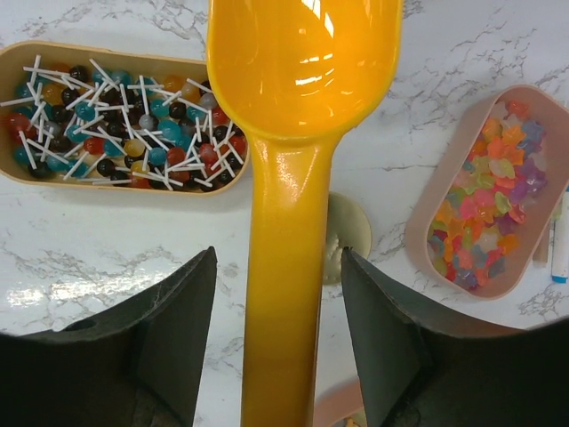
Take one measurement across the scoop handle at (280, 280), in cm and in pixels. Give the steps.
Actual size ≈ 2.1 cm
Opposite edges: (248, 280), (321, 282)
Size in the image = sqrt((321 - 248)^2 + (282 - 280)^2) = 73 px
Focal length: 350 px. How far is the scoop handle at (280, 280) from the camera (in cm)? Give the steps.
Distance from the camera = focal length * actual size / size in the image = 350 * 2.1 / 73 = 10.1 cm
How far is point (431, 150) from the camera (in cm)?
33.4
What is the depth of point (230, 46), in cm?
10.8
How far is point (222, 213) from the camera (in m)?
0.305
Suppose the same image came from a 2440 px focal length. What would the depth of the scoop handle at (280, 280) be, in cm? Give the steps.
Distance from the camera = focal length * actual size / size in the image = 2440 * 2.1 / 73 = 70.2 cm
